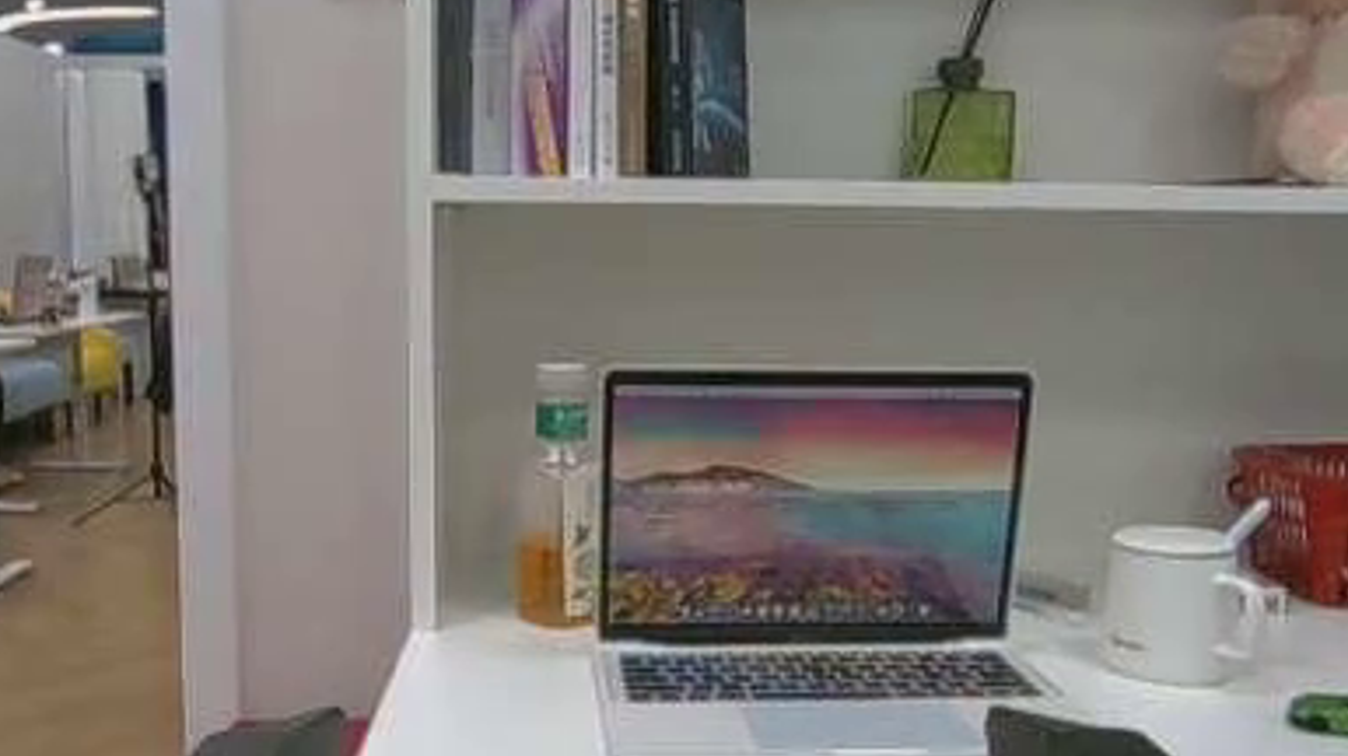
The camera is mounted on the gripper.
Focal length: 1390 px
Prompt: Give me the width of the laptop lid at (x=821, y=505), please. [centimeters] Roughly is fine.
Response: 19cm

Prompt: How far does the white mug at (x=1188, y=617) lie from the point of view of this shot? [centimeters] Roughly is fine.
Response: 90cm

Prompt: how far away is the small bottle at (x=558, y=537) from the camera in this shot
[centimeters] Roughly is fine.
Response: 102cm

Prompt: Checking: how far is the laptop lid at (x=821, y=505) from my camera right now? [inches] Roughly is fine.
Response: 37in

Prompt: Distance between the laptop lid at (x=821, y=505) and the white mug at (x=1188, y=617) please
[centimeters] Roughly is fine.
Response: 25cm

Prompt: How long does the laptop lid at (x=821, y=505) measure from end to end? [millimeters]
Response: 282mm

